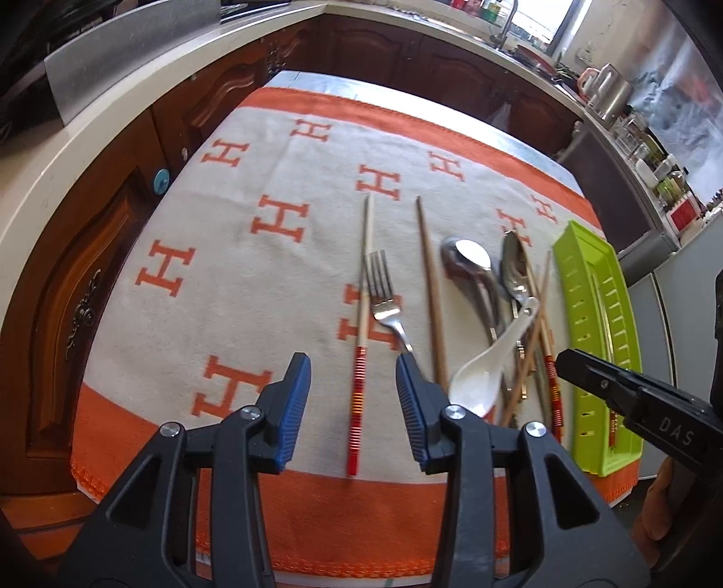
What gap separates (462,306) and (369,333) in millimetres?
88

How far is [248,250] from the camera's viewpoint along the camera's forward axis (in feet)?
0.70

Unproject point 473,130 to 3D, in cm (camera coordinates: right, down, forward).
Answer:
(21.0, -27.0, 40.1)

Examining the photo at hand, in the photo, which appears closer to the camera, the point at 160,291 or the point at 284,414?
the point at 284,414

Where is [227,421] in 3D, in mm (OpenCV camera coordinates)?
(-40, 43, 73)

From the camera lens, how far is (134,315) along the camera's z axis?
0.547ft

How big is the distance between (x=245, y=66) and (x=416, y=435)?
612 millimetres

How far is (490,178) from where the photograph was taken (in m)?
0.33

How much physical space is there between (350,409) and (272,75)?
0.71 meters

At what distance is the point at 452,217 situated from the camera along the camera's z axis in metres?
0.28

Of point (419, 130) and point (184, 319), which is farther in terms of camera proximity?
point (419, 130)

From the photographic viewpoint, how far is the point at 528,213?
317mm

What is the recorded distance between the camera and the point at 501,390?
19.8 cm

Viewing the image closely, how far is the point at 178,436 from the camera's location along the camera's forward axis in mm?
63

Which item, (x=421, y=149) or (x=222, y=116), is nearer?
(x=421, y=149)

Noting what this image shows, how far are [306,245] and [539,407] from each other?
0.26 metres

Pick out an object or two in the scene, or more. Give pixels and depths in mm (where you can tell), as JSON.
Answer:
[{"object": "red-banded chopstick", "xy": [357, 398], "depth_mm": 174}, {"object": "fork", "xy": [384, 299], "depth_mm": 214}, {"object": "tray", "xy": [583, 281], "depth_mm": 231}, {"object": "pale countertop", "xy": [59, 154]}, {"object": "orange-and-grey cloth", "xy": [271, 253], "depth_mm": 215}]

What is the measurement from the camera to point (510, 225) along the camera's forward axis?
294 millimetres
